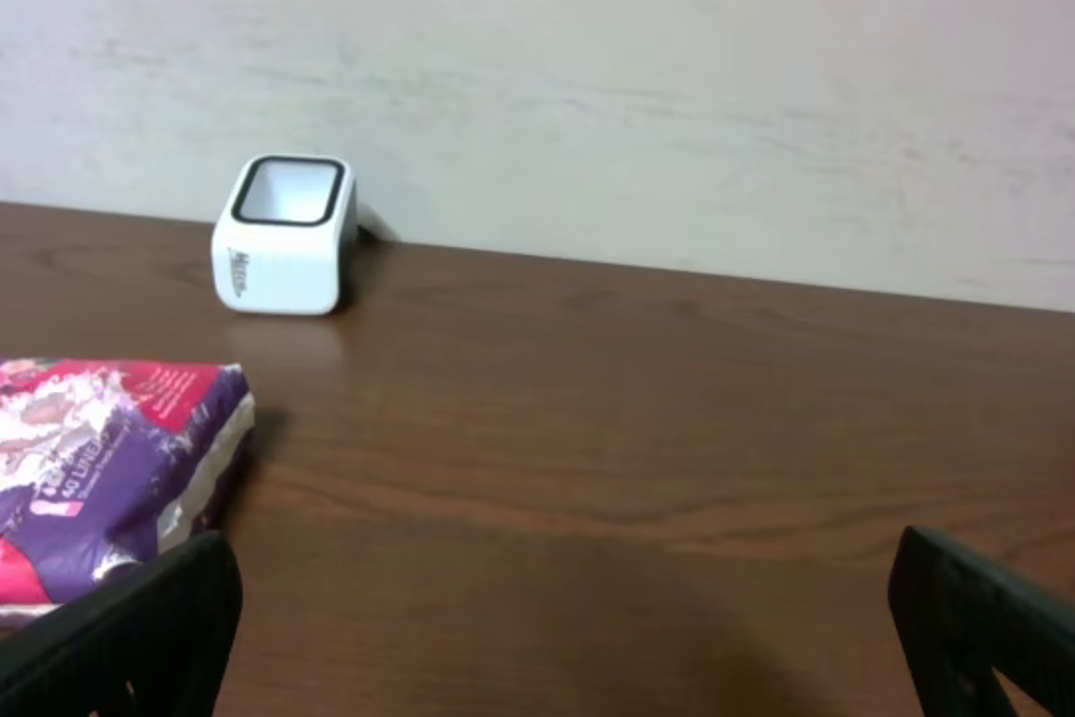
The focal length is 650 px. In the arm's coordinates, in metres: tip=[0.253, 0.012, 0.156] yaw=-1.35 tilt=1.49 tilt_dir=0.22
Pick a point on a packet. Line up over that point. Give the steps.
Packet: pixel (62, 469)
Spot straight below the gripper: below the image
Gap right in the image ≈ -0.184 m
Gap up in the image ≈ 0.124 m
Image right, in the arm's axes = (cos(yaw), sin(yaw)) = (cos(-1.35), sin(-1.35)) = (0.219, -0.976)
Image up, in the arm's axes = (-sin(yaw), cos(yaw)) = (0.976, 0.219)
Move = gap right × image right + gap up × image up = -0.184 × (0.219, -0.976) + 0.124 × (0.976, 0.219) = (0.081, 0.207) m
New position = tip + move = (0.253, 0.012) + (0.081, 0.207) = (0.334, 0.219) m
Length of the move = √(0.081² + 0.207²) = 0.222 m
Lined up already (within 0.02 m)? 0.222 ≥ 0.02, so no
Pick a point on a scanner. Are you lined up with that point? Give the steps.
Scanner: pixel (283, 236)
Spot straight below the gripper: below the image
Gap right in the image ≈ -0.188 m
Gap up in the image ≈ 0.364 m
Image right, in the arm's axes = (cos(yaw), sin(yaw)) = (cos(-1.35), sin(-1.35)) = (0.219, -0.976)
Image up, in the arm's axes = (-sin(yaw), cos(yaw)) = (0.976, 0.219)
Move = gap right × image right + gap up × image up = -0.188 × (0.219, -0.976) + 0.364 × (0.976, 0.219) = (0.314, 0.263) m
New position = tip + move = (0.253, 0.012) + (0.314, 0.263) = (0.567, 0.275) m
Length of the move = √(0.314² + 0.263²) = 0.410 m
Lined up (within 0.02 m)? 0.410 ≥ 0.02, so no
